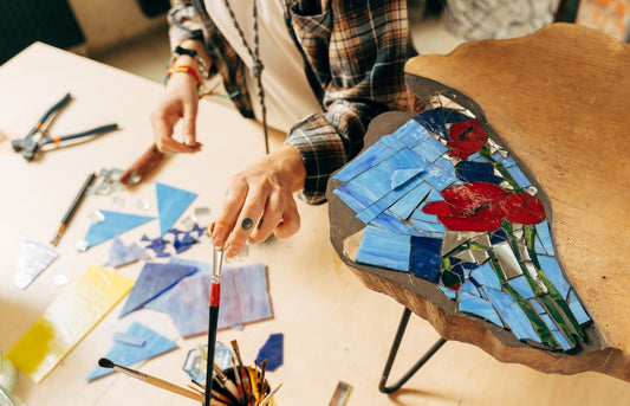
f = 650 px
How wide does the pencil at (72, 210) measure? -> Roughly 10 millimetres.
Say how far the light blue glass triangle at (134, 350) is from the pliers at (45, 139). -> Roughly 498 millimetres.
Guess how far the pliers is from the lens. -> Roughly 1195 millimetres.
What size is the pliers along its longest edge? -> Roughly 195 millimetres.
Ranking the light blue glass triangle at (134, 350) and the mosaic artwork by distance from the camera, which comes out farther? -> The light blue glass triangle.
